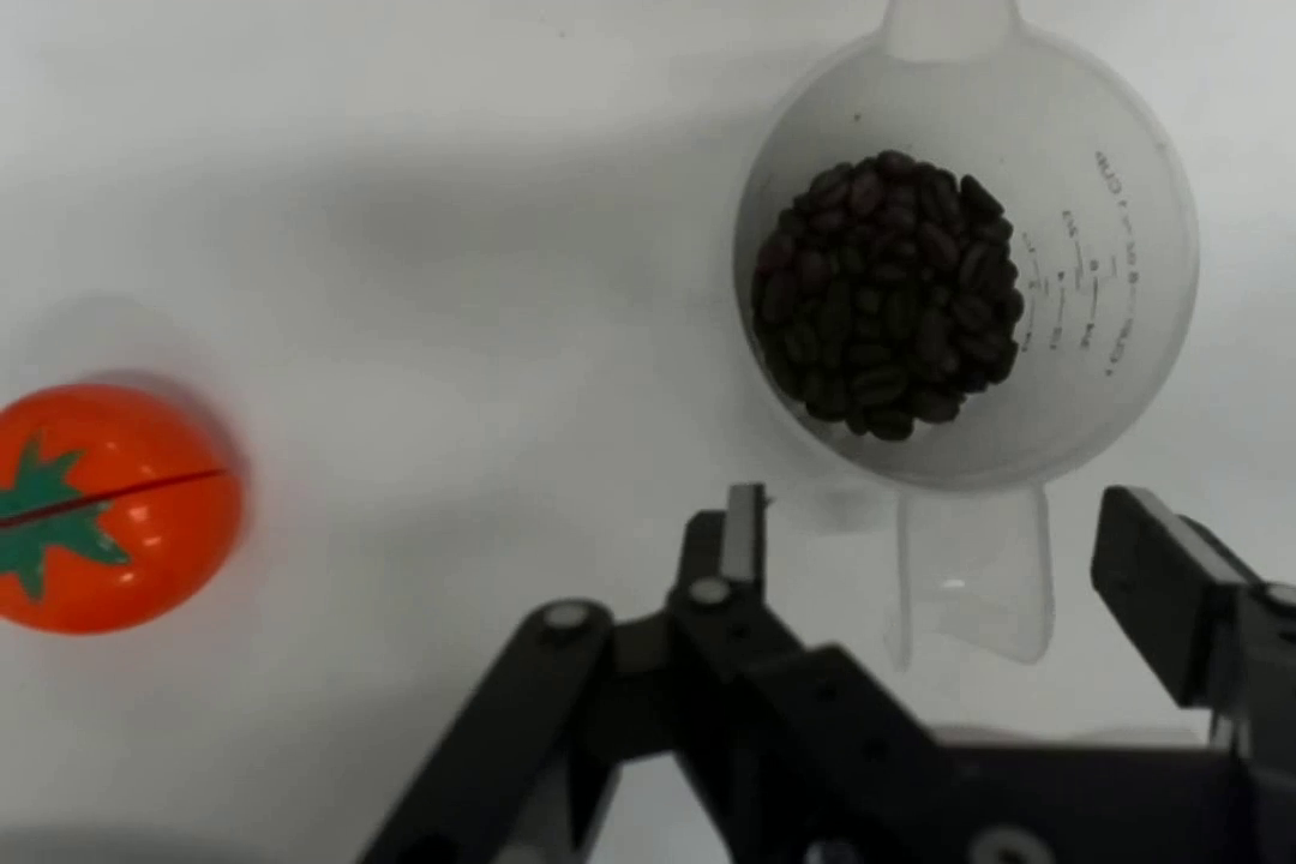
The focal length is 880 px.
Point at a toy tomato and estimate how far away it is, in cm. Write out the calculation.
Pixel: (133, 516)
Endpoints: (123, 387), (123, 629)
Span in pixels = 629 - 387 = 242 px
True span ≈ 5.9 cm
Distance = focal length · true span / span in pixels = 880 · 5.9 / 242 = 21.5 cm
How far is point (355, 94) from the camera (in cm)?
24.3
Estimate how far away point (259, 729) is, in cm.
24.9
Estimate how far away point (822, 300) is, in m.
0.217
